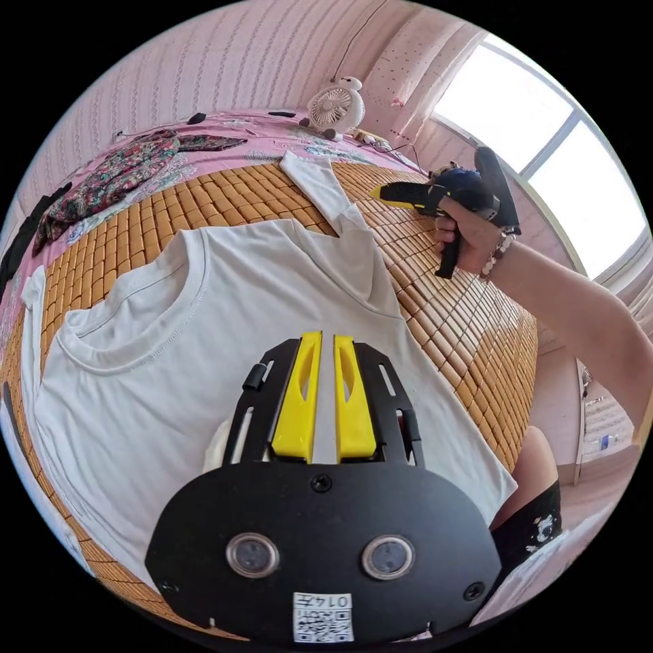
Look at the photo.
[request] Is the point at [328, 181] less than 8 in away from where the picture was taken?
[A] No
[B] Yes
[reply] A
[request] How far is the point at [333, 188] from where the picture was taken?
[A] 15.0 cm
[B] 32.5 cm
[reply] B
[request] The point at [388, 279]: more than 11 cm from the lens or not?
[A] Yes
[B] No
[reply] A
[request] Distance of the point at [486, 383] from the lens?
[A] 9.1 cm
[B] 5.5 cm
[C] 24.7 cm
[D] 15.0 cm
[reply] C
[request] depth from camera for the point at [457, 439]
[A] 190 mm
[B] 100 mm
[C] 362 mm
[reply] A
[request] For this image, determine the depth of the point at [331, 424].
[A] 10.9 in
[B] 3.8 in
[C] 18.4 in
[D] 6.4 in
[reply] D
